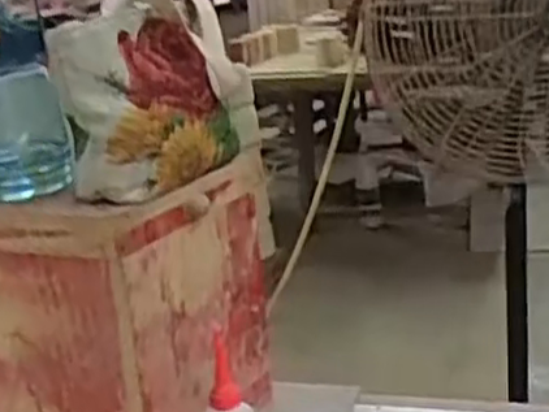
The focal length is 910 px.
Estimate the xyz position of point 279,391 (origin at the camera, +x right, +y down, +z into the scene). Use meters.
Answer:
(0.005, 0.216, 1.056)

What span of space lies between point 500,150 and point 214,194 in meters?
0.733

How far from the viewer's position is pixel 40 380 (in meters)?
0.870

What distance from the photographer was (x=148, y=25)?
0.840 metres

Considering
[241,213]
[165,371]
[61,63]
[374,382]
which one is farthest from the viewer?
[374,382]

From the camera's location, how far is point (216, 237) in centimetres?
92.0

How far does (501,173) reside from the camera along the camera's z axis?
4.994 ft

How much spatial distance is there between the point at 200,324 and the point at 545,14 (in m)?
0.665

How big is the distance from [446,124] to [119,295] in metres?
0.784

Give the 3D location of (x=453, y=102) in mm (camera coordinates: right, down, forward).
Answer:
(268, -156, 1371)

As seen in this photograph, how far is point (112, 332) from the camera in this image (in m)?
0.806

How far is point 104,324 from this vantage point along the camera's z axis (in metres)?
0.810

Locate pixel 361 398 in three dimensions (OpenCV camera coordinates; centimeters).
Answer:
(10.3, 22.9, 108.3)

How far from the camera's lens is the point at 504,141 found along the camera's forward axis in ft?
4.881

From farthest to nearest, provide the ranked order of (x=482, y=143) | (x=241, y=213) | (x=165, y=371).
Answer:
(x=482, y=143) → (x=241, y=213) → (x=165, y=371)

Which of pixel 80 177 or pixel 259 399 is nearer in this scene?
pixel 80 177

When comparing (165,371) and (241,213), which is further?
(241,213)

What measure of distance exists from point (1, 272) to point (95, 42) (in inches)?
9.32

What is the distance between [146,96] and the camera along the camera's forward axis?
31.42 inches

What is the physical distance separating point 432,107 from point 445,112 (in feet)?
0.083

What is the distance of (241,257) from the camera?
3.187ft

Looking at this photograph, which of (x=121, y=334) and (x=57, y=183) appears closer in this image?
(x=121, y=334)

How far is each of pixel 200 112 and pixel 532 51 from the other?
0.618m
